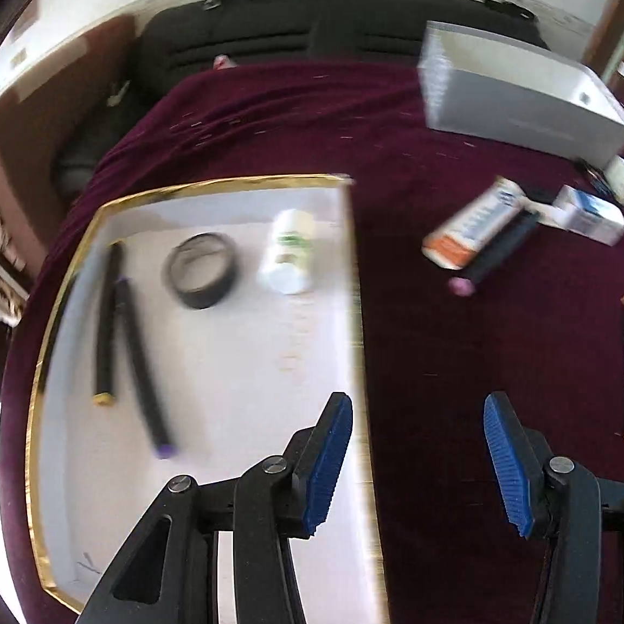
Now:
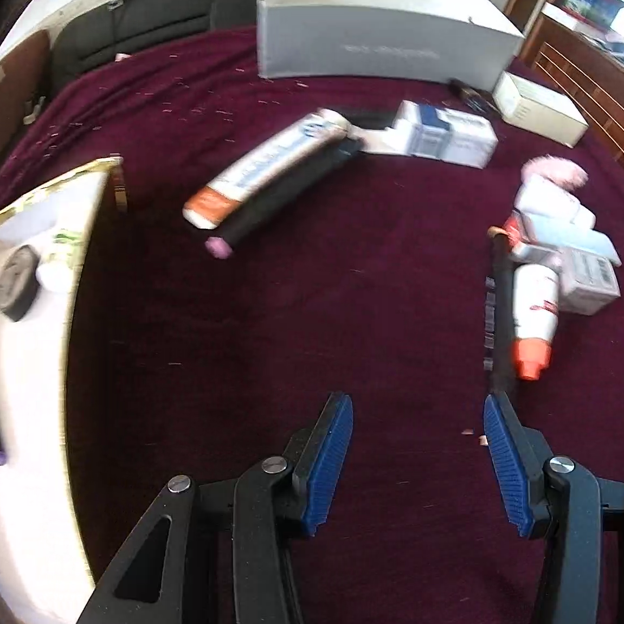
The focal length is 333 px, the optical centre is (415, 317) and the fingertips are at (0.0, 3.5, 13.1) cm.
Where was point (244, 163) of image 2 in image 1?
[464, 217]
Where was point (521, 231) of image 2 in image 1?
out of view
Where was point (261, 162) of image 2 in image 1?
[479, 220]
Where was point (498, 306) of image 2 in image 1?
out of view
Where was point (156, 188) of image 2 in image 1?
[371, 216]
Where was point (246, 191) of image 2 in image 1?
[477, 243]
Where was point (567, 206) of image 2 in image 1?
out of view
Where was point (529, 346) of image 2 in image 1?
out of view
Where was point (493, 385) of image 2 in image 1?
out of view
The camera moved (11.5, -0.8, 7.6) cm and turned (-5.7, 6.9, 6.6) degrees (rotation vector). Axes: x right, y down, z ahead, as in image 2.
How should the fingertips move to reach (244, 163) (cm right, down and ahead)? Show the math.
Same point in image 1: (464, 217)
Lens distortion: too large to triangulate
Depth ≈ 18.6 cm
Right of the camera ≈ -11.5 cm
Down from the camera ≈ -10.4 cm
Offset = (right, down, depth) − fingertips = (-11.5, -10.4, 18.6) − (0.0, 3.5, 13.1) = (-11.5, -13.9, 5.5) cm
Between the fingers? no
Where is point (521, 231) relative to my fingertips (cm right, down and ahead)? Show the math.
Same point in image 1: out of view, so can't triangulate
Depth ≈ 21.0 cm
Right of the camera ≈ 7.1 cm
Down from the camera ≈ -5.8 cm
Offset = (right, down, depth) − fingertips = (7.1, -5.8, 21.0) − (0.0, 3.5, 13.1) = (7.1, -9.3, 7.9) cm
Between the fingers? no
